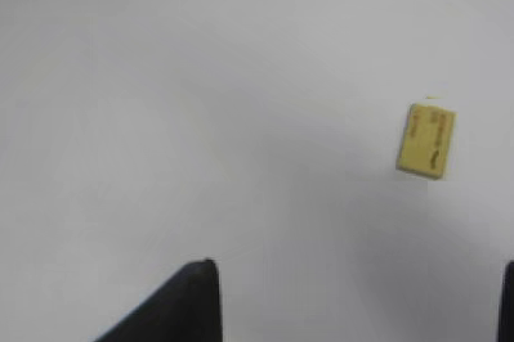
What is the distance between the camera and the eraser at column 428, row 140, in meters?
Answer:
Approximately 0.290 m.
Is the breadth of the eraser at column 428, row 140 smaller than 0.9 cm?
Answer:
no
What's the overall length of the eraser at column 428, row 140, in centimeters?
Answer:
It measures roughly 3.4 cm.
